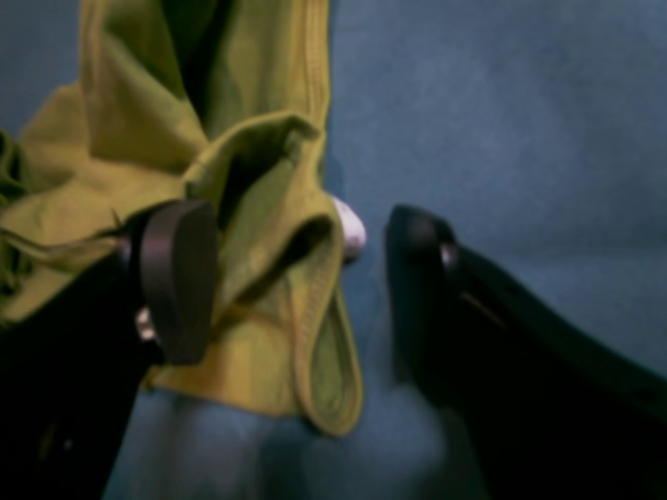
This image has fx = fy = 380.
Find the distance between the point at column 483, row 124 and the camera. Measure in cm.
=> 11.4 cm
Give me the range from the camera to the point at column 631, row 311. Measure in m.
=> 0.094 m
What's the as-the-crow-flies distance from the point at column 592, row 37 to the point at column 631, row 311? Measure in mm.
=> 69 mm
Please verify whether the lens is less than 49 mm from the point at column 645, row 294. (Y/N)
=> N
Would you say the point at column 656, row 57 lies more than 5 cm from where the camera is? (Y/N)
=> Y
